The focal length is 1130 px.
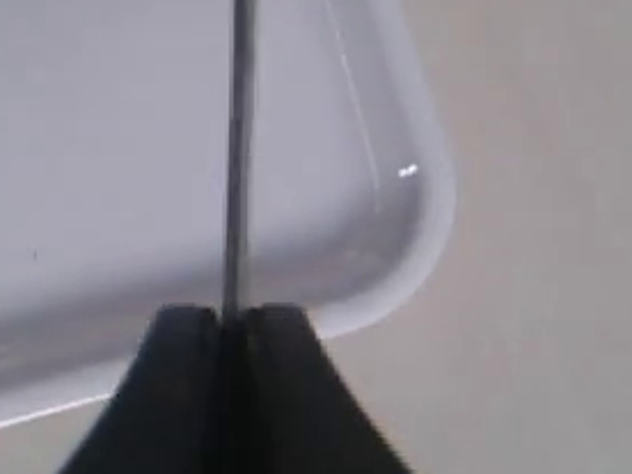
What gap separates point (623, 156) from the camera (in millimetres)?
255

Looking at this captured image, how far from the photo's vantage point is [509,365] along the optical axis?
0.780 feet

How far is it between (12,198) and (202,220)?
0.126 ft

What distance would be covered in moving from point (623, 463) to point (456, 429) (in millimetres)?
34

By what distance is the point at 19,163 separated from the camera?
0.223 m

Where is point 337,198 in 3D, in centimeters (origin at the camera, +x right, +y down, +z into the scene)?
(0.5, -0.8, 23.6)

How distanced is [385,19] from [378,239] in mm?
48

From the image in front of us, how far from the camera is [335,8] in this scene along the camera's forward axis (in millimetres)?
245

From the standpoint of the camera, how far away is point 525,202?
24.7 cm

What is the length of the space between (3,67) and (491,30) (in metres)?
0.108

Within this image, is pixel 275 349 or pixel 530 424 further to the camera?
pixel 530 424

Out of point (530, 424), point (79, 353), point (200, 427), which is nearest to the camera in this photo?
point (200, 427)

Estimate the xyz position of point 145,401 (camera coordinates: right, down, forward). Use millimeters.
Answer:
(-14, 13, 95)

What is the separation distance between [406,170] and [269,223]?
3.0 centimetres

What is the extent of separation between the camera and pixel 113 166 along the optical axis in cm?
22.8

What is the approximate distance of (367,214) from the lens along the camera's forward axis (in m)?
0.235

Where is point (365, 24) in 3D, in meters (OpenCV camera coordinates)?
(0.011, -0.046, 0.241)

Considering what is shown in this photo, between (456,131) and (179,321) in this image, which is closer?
(179,321)

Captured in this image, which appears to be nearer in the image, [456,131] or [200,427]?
[200,427]

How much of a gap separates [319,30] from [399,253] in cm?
5.2

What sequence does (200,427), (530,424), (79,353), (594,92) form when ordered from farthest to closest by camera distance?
(594,92)
(530,424)
(79,353)
(200,427)

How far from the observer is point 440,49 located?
25.1 centimetres

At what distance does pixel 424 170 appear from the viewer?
9.21 inches
